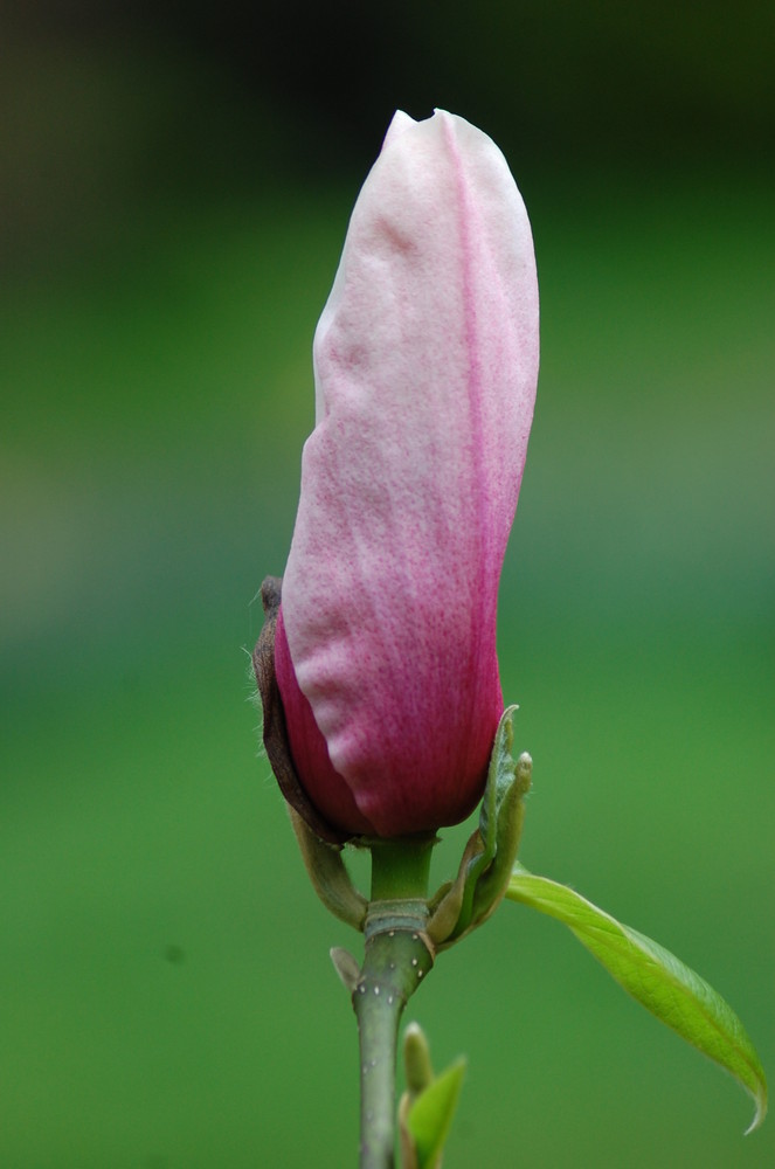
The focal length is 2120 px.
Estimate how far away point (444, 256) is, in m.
0.23
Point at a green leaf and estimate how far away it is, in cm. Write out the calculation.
Location: (654, 980)
Edge pixels: (518, 865), (766, 1083)
Apparent span = sqrt((766 - 518)^2 + (1083 - 865)^2) = 330 px
Actual span ≈ 3.9 cm
Depth = focal length * actual span / apparent span = 2120 * 3.9 / 330 = 25.1 cm
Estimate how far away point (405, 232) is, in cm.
22.7
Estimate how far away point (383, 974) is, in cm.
22.4
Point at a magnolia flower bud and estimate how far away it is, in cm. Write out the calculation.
Location: (409, 485)
Edge pixels: (374, 830), (450, 117)
Apparent span = sqrt((450 - 374)^2 + (830 - 117)^2) = 717 px
Actual span ≈ 7.7 cm
Depth = focal length * actual span / apparent span = 2120 * 7.7 / 717 = 22.8 cm
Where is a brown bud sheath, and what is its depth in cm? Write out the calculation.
Location: (278, 719)
Edge pixels: (267, 576), (320, 838)
Apparent span = sqrt((320 - 267)^2 + (838 - 576)^2) = 267 px
Actual span ≈ 3.0 cm
Depth = focal length * actual span / apparent span = 2120 * 3.0 / 267 = 23.8 cm
